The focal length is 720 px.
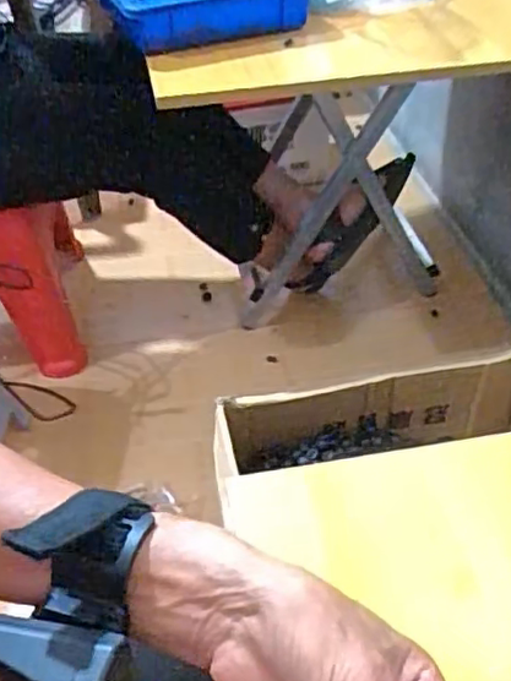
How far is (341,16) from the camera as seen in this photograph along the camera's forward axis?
3.066 ft

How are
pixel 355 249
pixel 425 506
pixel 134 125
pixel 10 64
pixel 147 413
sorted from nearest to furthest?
1. pixel 425 506
2. pixel 10 64
3. pixel 134 125
4. pixel 147 413
5. pixel 355 249

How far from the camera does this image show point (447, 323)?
1.207 meters

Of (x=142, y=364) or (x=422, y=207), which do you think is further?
(x=422, y=207)

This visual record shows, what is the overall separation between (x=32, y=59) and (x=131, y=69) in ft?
0.406

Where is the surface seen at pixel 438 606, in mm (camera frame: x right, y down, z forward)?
(92, 135, 359)

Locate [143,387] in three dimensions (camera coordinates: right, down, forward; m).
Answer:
(-0.170, 0.073, 1.098)

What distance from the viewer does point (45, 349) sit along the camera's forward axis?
1.164m

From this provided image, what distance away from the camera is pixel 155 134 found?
99.3cm

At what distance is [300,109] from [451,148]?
0.363 metres

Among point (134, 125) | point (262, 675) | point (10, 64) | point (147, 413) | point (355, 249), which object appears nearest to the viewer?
point (262, 675)

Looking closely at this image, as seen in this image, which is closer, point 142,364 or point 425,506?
point 425,506

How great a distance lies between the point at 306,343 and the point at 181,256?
0.325 meters

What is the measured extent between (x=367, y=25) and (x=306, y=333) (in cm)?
46.6

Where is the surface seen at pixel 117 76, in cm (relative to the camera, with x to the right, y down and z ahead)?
(-16.6, -31.5, 88.9)

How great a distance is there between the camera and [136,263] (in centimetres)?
139.0

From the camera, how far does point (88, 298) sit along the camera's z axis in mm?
1243

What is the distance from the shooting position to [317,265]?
3.960ft

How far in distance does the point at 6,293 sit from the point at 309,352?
49.2 cm

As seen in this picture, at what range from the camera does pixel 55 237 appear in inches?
51.22

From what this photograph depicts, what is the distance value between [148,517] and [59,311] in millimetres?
934

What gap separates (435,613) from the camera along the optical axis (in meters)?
0.357

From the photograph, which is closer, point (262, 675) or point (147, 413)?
point (262, 675)
